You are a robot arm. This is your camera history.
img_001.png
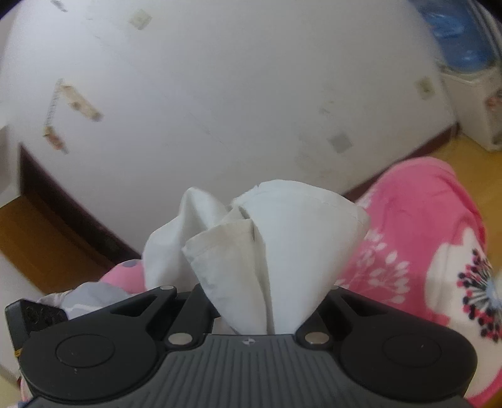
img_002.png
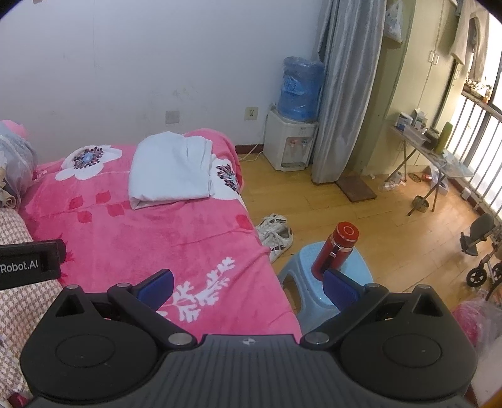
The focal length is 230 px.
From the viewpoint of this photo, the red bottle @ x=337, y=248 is 640 mm away.
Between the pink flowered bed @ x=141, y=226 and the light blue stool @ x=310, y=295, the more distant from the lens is the light blue stool.
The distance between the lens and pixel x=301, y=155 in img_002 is 1535 mm.
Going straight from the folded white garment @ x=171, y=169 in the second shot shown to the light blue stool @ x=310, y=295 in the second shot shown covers 582 mm.
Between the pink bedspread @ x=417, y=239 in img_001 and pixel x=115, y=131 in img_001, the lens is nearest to the pink bedspread @ x=417, y=239 in img_001.
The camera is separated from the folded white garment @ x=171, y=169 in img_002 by 633 mm.
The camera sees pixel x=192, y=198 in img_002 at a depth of 598 mm.
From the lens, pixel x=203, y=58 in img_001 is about 818 mm away.
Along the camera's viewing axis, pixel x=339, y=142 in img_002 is 1291 mm out.
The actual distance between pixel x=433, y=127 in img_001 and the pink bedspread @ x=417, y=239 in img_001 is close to 1025 mm.
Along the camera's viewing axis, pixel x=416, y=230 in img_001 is 236 mm out.
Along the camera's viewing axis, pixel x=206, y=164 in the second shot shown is 677 mm out.
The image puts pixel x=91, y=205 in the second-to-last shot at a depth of 1492 mm.
